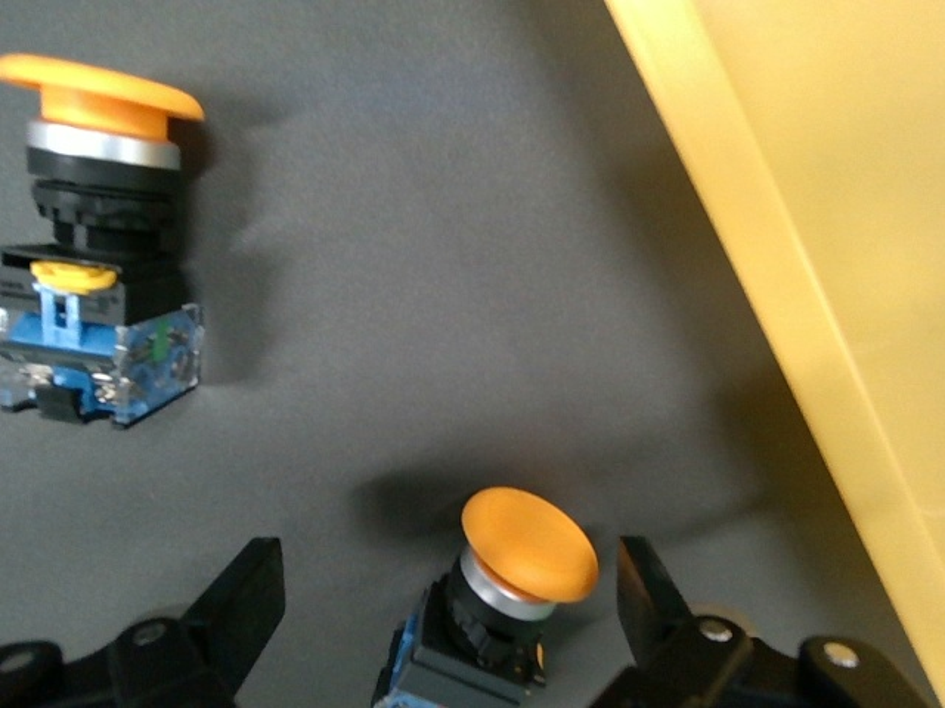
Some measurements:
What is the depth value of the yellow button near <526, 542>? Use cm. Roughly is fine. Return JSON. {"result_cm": 14}
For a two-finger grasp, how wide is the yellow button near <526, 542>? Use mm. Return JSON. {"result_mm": 37}
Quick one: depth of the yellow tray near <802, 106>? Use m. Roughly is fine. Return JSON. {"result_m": 0.14}
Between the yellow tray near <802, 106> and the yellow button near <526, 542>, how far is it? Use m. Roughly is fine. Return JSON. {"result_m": 0.13}
